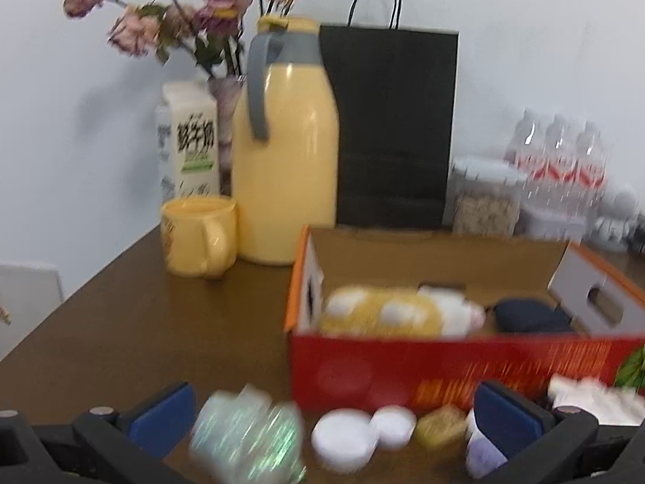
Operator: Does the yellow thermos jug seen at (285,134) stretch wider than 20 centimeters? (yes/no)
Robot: No
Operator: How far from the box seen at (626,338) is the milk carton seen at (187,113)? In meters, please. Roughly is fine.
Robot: 0.58
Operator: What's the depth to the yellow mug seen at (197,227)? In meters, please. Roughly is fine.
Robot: 0.48
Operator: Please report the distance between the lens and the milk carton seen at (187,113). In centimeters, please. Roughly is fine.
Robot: 56
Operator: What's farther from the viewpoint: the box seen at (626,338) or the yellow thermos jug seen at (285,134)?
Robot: yellow thermos jug
